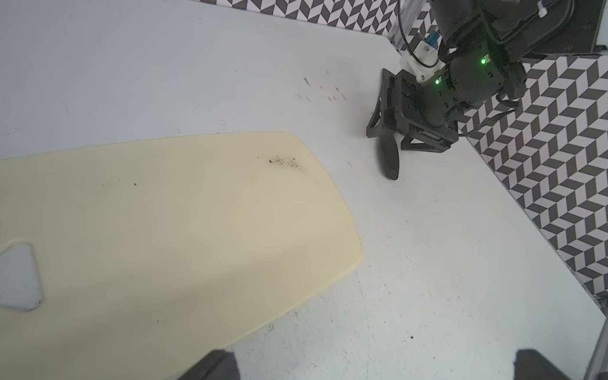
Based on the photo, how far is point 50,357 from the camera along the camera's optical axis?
0.630ft

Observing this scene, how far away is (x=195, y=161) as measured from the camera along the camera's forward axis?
30.1cm

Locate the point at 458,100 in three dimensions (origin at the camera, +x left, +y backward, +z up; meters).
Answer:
(-0.176, -0.308, 0.095)

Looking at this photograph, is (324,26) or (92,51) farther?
(324,26)

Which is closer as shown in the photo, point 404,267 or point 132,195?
point 132,195

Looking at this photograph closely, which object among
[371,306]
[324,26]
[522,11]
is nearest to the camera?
[522,11]

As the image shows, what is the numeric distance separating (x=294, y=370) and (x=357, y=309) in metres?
0.08

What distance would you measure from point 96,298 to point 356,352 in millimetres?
207

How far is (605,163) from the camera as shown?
1.536 ft

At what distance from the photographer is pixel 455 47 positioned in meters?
0.29

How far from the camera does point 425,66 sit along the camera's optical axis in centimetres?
36.0

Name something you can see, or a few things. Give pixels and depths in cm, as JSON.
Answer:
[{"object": "cream cutting board", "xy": [140, 235], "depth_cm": 24.9}]

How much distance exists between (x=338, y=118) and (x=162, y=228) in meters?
0.29

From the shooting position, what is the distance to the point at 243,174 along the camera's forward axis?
31.6 centimetres

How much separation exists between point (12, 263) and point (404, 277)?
330 mm

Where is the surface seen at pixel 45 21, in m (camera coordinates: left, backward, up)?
(0.281, -0.358, 0.175)

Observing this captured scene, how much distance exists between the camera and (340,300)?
29.9 centimetres

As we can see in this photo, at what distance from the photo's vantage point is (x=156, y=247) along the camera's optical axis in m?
0.25
